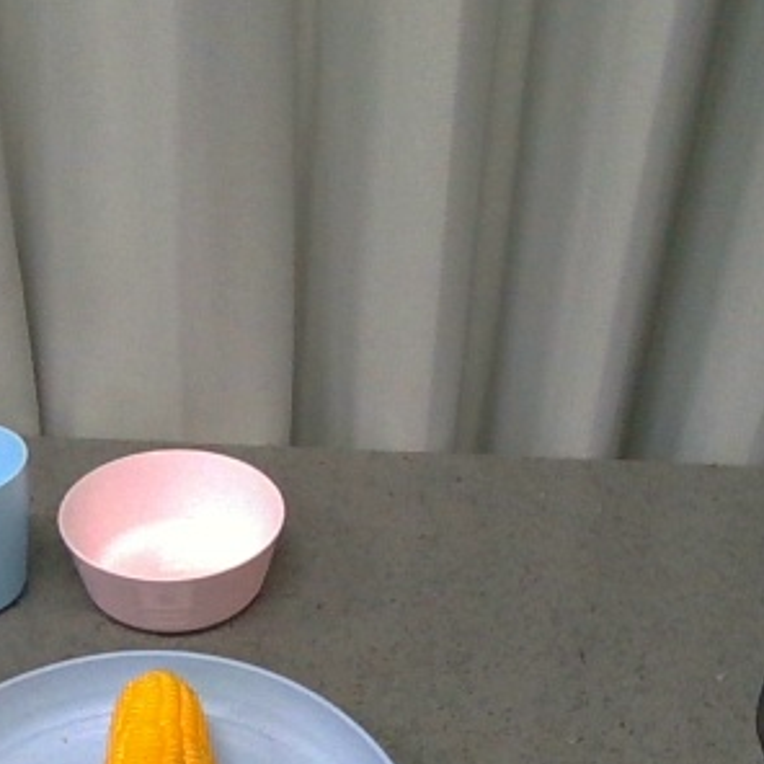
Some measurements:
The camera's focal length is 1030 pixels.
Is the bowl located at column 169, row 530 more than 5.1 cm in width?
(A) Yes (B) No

A

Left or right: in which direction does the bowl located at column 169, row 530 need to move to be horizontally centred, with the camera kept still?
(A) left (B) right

B

